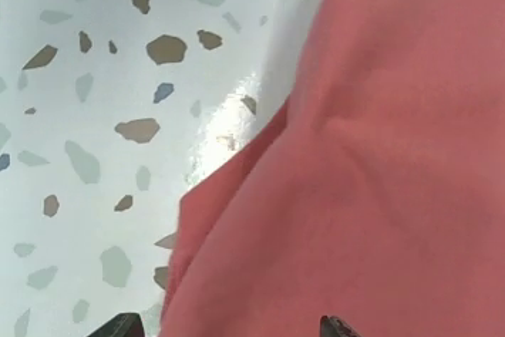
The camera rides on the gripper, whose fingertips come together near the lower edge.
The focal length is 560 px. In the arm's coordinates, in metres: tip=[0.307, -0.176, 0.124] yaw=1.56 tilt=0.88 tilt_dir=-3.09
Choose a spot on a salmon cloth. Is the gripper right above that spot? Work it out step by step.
Salmon cloth: pixel (472, 184)
Spot straight below the gripper: (251, 299)
Error right in the picture ≈ 0.089 m
Error up in the picture ≈ 0.048 m
Picture right, in the arm's axes = (cos(yaw), sin(yaw)) = (cos(1.56), sin(1.56)) = (0.011, 1.000)
Picture up, in the arm's axes = (-sin(yaw), cos(yaw)) = (-1.000, 0.011)
Move = error right · picture right + error up · picture up = 0.089 · (0.011, 1.000) + 0.048 · (-1.000, 0.011) = (-0.047, 0.090) m
Target = tip + move = (0.307, -0.176) + (-0.047, 0.090) = (0.260, -0.086) m
Distance to move = √((-0.047)² + 0.090²) = 0.102 m
Lined up (within 0.02 m)? 0.102 ≥ 0.02, so no
